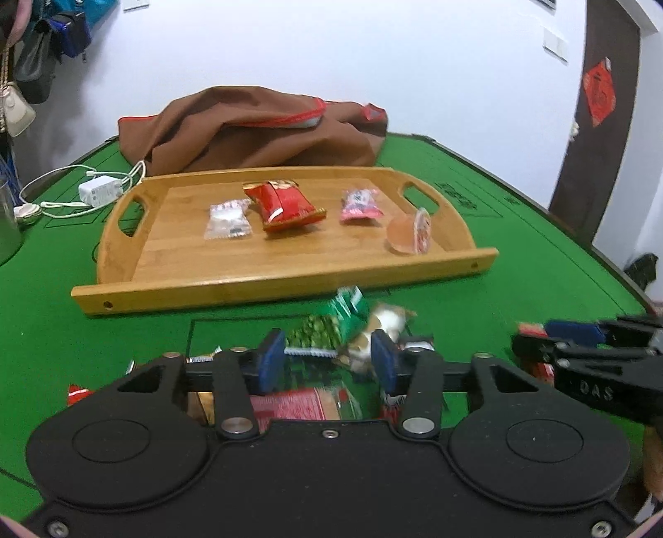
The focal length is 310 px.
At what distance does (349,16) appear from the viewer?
2.238 feet

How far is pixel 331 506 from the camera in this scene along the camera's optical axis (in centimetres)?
3.9

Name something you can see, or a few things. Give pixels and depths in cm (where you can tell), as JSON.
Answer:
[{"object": "green table", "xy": [519, 282], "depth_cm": 29.3}, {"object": "green snack packet", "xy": [331, 327]}, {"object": "wooden tray", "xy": [286, 286], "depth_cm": 22.6}]

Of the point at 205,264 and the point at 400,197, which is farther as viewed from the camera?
the point at 400,197

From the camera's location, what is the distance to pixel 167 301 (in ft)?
0.66

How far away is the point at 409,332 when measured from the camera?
22.2cm

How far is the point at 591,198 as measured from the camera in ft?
4.73

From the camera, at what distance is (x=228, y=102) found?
0.41 meters

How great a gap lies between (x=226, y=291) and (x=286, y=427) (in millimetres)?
167

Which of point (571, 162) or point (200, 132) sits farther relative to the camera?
point (571, 162)

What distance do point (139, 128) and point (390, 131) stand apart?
726 mm

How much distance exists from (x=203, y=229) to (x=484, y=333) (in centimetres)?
28.1

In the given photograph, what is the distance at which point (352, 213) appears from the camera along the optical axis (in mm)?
325

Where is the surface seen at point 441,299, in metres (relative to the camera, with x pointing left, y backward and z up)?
(-0.097, -0.258, -0.034)

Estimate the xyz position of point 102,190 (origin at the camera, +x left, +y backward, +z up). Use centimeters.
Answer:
(32.1, -34.0, 9.9)

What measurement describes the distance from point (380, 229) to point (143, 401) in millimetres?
297

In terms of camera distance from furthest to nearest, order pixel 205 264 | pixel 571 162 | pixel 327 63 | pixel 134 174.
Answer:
pixel 571 162 > pixel 327 63 > pixel 134 174 > pixel 205 264

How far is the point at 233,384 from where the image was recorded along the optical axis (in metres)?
0.08
